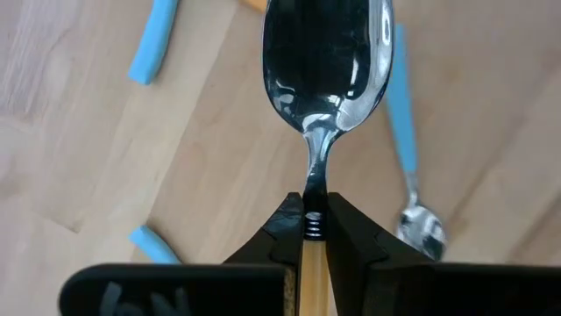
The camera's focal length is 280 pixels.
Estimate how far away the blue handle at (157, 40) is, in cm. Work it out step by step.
Actual size ~ 1.5 cm
Edges: (143, 36), (167, 44)
Size in the image = sqrt((167 - 143)**2 + (44 - 36)**2) = 25 px
Distance from the camera = focal length * actual size / size in the image = 280 * 1.5 / 25 = 16.8 cm
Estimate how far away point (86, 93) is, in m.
0.202
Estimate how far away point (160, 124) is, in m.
0.200
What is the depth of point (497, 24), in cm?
16.3
